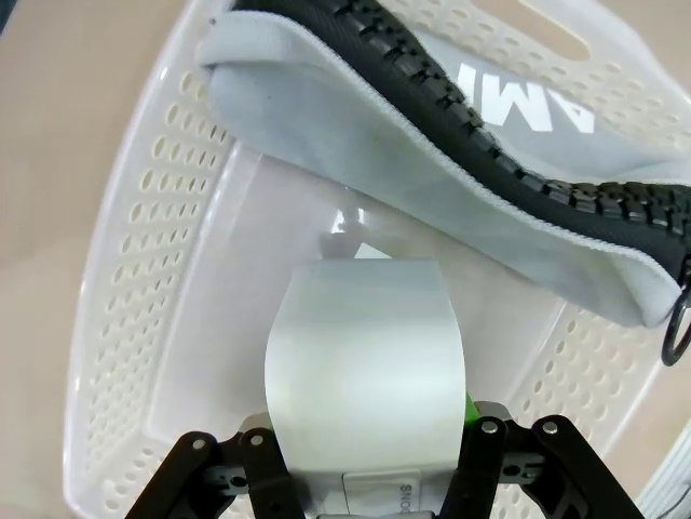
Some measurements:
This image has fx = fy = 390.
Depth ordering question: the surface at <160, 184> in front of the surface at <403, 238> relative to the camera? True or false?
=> True.
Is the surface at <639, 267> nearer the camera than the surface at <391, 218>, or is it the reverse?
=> The surface at <639, 267>.
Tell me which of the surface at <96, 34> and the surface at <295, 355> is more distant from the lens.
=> The surface at <96, 34>.
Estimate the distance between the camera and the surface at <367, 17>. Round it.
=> 8 cm.
